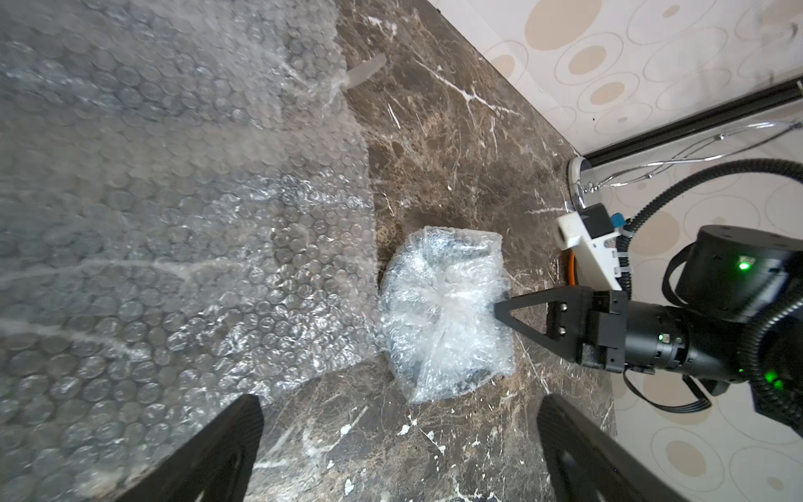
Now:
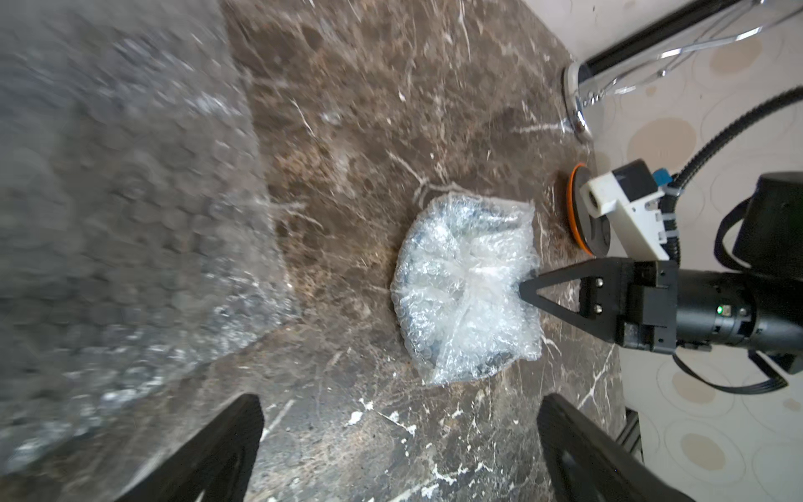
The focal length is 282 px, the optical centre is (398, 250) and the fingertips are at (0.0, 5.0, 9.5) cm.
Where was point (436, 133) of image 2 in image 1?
[471, 214]
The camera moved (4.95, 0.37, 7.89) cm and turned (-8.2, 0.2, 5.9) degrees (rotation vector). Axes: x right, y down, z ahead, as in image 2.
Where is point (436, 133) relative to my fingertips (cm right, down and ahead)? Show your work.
Same point in image 1: (471, 214)
Lens distortion: small, but non-square pixels can throw off triangulation
Depth by eye ≈ 28.4 cm
Right of the camera ≈ 3.9 cm
Down from the camera ≈ -11.1 cm
Offset = (right, down, depth) - fingertips = (3.9, -11.1, 28.4) - (0.0, 5.0, 9.5) = (3.9, -16.1, 18.9) cm
Between the fingers? no
